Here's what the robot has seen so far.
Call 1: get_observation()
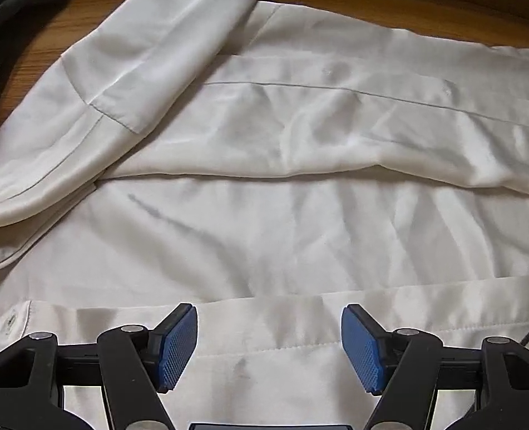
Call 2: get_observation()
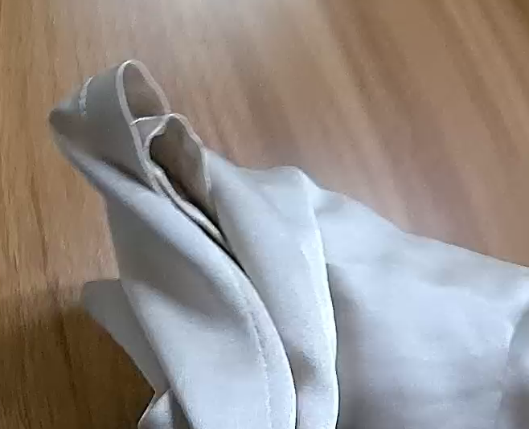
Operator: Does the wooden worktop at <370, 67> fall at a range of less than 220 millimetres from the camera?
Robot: no
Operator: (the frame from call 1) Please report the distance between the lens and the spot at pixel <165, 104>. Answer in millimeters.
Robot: The camera sees the spot at pixel <165, 104> at a depth of 223 millimetres.
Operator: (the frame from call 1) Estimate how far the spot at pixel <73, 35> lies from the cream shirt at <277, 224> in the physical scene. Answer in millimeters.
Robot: The actual distance between the cream shirt at <277, 224> and the spot at pixel <73, 35> is close to 207 millimetres.
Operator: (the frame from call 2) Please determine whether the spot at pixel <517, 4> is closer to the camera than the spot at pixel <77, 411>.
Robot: no
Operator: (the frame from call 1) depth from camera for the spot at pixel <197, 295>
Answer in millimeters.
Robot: The z-distance from the camera to the spot at pixel <197, 295> is 196 millimetres.
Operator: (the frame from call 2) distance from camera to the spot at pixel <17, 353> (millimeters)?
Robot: The range from the camera to the spot at pixel <17, 353> is 173 millimetres.
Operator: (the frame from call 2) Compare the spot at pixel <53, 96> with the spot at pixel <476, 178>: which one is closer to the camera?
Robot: Of the spot at pixel <53, 96> and the spot at pixel <476, 178>, the shallower in depth is the spot at pixel <53, 96>.
